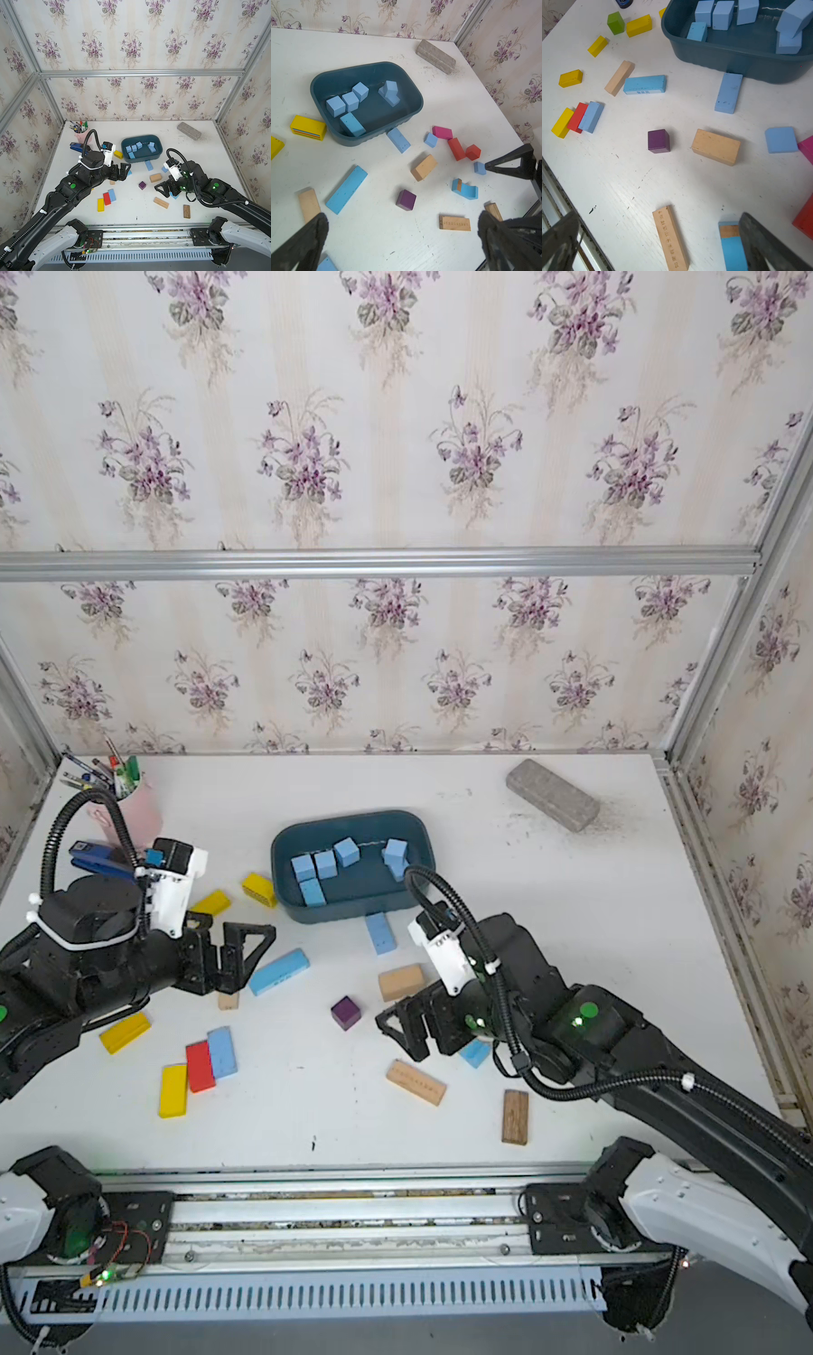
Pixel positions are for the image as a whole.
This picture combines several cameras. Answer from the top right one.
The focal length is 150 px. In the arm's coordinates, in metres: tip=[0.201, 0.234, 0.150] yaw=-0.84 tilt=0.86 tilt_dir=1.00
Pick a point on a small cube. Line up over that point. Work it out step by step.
Small cube: pixel (781, 140)
Where the gripper would land: (688, 206)
Error right in the picture ~ 0.129 m
Error up in the picture ~ 0.079 m
Picture right, in the arm's axes = (cos(yaw), sin(yaw)) = (cos(-0.84), sin(-0.84)) = (0.667, -0.745)
Picture up, in the arm's axes = (-sin(yaw), cos(yaw)) = (0.745, 0.667)
Move = error right * picture right + error up * picture up = 0.129 * (0.667, -0.745) + 0.079 * (0.745, 0.667) = (0.145, -0.043) m
Target = tip + move = (0.201, 0.234) + (0.145, -0.043) = (0.346, 0.191) m
Distance to move = sqrt(0.145**2 + (-0.043)**2) = 0.151 m
Lined up to begin with (within 0.02 m)? 0.151 >= 0.02, so no
